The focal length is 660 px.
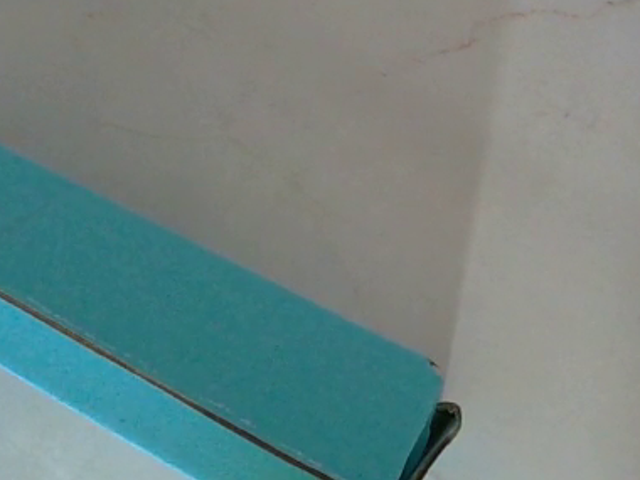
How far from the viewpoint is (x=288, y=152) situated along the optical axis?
0.794ft

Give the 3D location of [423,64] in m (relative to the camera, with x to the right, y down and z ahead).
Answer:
(0.037, -0.062, 0.240)

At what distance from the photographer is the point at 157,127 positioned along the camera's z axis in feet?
0.829

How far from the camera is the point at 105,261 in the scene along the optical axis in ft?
0.329

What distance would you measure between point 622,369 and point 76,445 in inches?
7.42

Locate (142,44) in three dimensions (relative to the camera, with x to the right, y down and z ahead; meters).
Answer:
(-0.066, -0.073, 0.261)

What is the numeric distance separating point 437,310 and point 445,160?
2.07 inches

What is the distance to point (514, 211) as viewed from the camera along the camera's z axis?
22.4 cm

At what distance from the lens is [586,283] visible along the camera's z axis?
0.215 meters

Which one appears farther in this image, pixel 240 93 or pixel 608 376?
pixel 240 93

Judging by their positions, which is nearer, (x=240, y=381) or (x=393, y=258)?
(x=240, y=381)

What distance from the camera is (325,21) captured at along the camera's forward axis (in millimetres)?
250

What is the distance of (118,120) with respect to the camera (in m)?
0.256

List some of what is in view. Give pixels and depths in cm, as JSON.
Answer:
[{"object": "box", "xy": [135, 347], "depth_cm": 8.9}]

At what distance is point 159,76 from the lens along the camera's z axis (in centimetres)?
25.7

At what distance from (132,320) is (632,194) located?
0.184m

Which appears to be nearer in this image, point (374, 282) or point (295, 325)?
point (295, 325)
